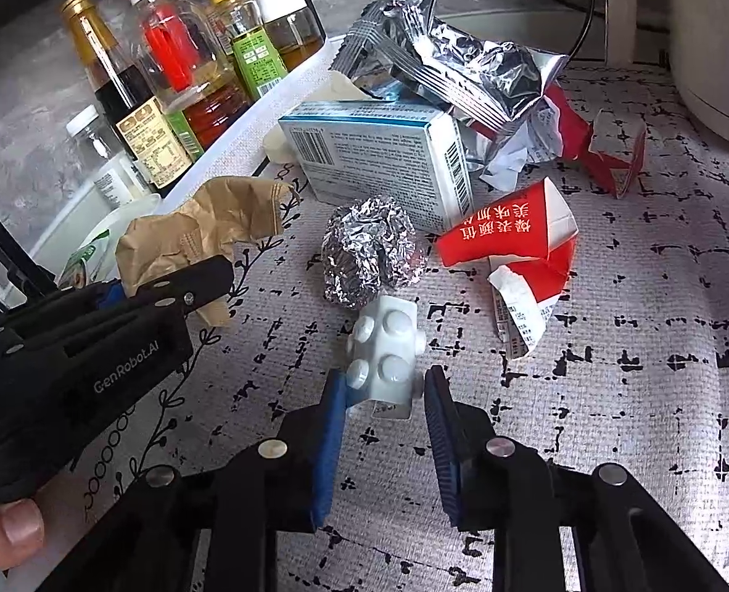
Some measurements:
<question>Find the depth of the red paper carton at 512,233.</question>
<answer>14.4 cm.</answer>
<question>The foil ball at 367,251 vs the patterned mat at 629,381: how much deeper into the scene is the first?</question>
<answer>4.2 cm.</answer>
<question>Which has more distance from the camera: the surface at 182,414 or the white blister pack at 385,350?</question>
<answer>The surface at 182,414.</answer>
<question>Which one is farther, camera-wise: the surface at 655,185 or the silver foil wrapper at 444,54?</question>
<answer>The surface at 655,185.</answer>
